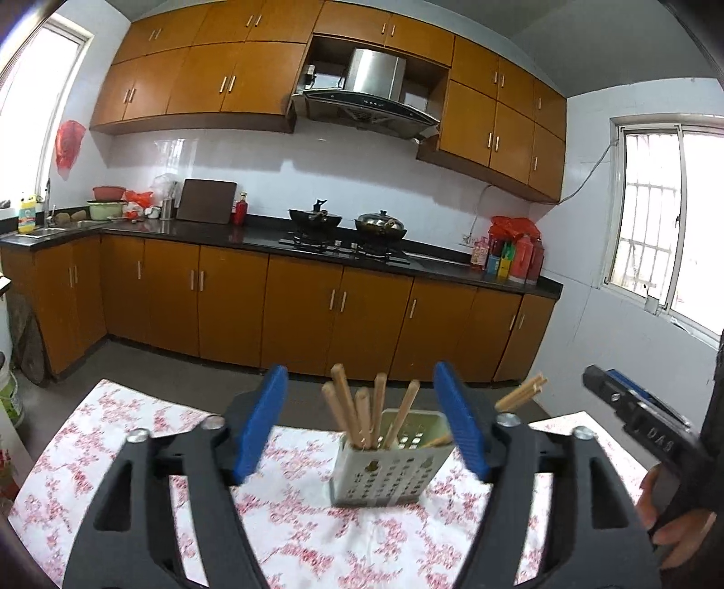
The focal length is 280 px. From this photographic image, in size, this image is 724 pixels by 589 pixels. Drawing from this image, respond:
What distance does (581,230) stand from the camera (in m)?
1.470

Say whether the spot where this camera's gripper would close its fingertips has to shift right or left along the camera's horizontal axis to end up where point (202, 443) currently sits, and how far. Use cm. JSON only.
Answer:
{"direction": "left", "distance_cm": 4.8}

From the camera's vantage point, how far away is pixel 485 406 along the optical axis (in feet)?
0.292

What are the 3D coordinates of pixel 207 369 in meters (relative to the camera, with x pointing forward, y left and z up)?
(1.418, 0.900, -0.438)

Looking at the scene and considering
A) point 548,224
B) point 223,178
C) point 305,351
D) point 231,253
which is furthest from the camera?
point 548,224

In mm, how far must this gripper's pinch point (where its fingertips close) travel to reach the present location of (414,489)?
299

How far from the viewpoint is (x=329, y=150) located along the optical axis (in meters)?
1.705

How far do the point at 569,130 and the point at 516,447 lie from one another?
254.4 centimetres

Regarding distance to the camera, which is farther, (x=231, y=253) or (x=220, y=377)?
(x=220, y=377)

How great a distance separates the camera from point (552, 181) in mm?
1614

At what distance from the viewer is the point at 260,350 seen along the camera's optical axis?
1454mm

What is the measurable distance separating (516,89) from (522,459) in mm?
2273

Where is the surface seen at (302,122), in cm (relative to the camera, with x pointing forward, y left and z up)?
(161.7, 40.0, 117.1)

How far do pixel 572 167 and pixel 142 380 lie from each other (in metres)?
3.159

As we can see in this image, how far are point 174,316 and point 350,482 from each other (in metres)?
1.464

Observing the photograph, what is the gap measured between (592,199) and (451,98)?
118.4cm

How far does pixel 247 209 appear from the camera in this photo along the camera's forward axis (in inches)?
67.02

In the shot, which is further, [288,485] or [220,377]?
[220,377]

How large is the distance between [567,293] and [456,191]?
111.7 cm

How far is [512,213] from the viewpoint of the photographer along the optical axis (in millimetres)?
2023

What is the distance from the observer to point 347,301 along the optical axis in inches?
56.68

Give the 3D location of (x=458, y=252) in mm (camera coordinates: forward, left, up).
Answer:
(2039, -747, 325)

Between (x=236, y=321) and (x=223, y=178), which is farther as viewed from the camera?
(x=223, y=178)

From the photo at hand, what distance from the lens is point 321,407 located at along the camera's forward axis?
4.496 feet

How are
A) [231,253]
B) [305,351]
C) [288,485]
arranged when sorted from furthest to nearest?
[305,351] > [231,253] > [288,485]

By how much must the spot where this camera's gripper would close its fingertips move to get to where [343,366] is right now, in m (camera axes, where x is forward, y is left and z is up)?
(1.429, 0.102, -0.374)

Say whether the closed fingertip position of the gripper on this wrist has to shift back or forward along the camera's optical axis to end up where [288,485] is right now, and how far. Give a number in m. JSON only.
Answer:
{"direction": "forward", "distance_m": 0.182}
